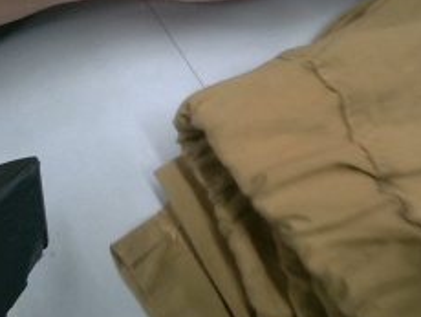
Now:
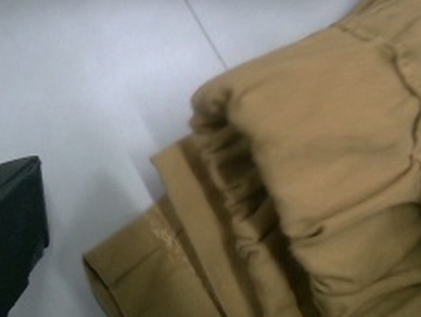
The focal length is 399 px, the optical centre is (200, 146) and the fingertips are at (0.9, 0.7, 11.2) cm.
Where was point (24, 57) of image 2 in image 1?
[63, 106]
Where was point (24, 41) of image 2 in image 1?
[63, 94]
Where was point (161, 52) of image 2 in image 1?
[164, 93]
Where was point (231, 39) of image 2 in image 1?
[216, 77]
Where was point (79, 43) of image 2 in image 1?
[102, 91]
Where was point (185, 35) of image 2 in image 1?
[181, 78]
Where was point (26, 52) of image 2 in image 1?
[64, 102]
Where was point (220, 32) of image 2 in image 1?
[208, 73]
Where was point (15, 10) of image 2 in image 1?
[56, 72]
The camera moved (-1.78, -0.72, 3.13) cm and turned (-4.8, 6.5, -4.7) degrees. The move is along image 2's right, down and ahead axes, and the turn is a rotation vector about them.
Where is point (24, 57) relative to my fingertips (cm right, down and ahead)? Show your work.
Same point in image 1: (63, 106)
Lens distortion: small
With the camera's turn undone = (63, 106) rotated by (4.8, -6.5, 4.7) degrees = (13, 55)
Parallax in x = 13 - 24 = -11 px
Pixels from centre = 13 - 200 = -187 px
Depth = (focal length * move right - pixels from centre * move ahead) / parallax = (399 * (-1.78) - (-187) * 3.13) / (-11) = (-710.22 - (-585.31)) / (-11) = -124.91 / (-11) = 11.4 cm
Right of the camera = (x - centre x) * depth / focal length = (24 - 200) * 11.4 / 399 = -5.0 cm
Down from the camera = (y - centre y) * depth / focal length = (57 - 146) * 11.4 / 399 = -2.5 cm
From the fingertips = (right, down, depth) - fingertips = (-5.0, -2.5, 11.4) - (0.9, 0.7, 11.2) = (-5.9, -3.2, 0.2) cm
Between the fingers? no
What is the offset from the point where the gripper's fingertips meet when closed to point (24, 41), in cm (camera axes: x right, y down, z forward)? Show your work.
Same point in image 1: (63, 94)
Lens distortion: small
With the camera's turn undone = (63, 94) rotated by (4.8, -6.5, 4.7) degrees = (14, 42)
Parallax in x = 14 - 24 = -10 px
Pixels from centre = 14 - 200 = -186 px
Depth = (focal length * move right - pixels from centre * move ahead) / parallax = (399 * (-1.78) - (-186) * 3.13) / (-10) = (-710.22 - (-582.18)) / (-10) = -128.04 / (-10) = 12.8 cm
Right of the camera = (x - centre x) * depth / focal length = (24 - 200) * 12.8 / 399 = -5.6 cm
Down from the camera = (y - centre y) * depth / focal length = (41 - 146) * 12.8 / 399 = -3.4 cm
From the fingertips = (right, down, depth) - fingertips = (-5.6, -3.4, 12.8) - (0.9, 0.7, 11.2) = (-6.5, -4.1, 1.6) cm
Between the fingers? no
